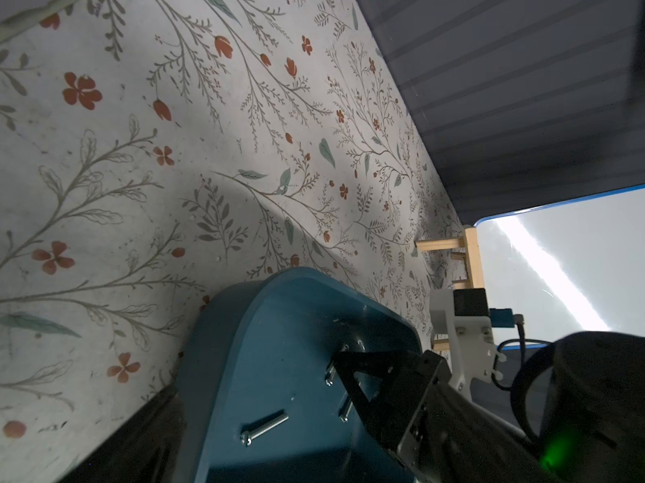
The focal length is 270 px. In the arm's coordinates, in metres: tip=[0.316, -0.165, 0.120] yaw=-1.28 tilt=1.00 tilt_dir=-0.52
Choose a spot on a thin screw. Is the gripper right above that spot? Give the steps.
Thin screw: pixel (250, 434)
Going straight down, the gripper lands at: (179, 355)
Error right in the picture: about 0.053 m
Error up in the picture: about -0.057 m
Picture right, in the arm's axes = (cos(yaw), sin(yaw)) = (cos(-1.28), sin(-1.28)) = (0.287, -0.958)
Picture up, in the arm's axes = (-sin(yaw), cos(yaw)) = (0.958, 0.287)
Move = error right * picture right + error up * picture up = 0.053 * (0.287, -0.958) + (-0.057) * (0.958, 0.287) = (-0.039, -0.067) m
New position = tip + move = (0.316, -0.165) + (-0.039, -0.067) = (0.277, -0.232) m
Distance to move = sqrt((-0.039)^2 + (-0.067)^2) = 0.078 m
Lined up (within 0.02 m)? 0.078 >= 0.02, so no
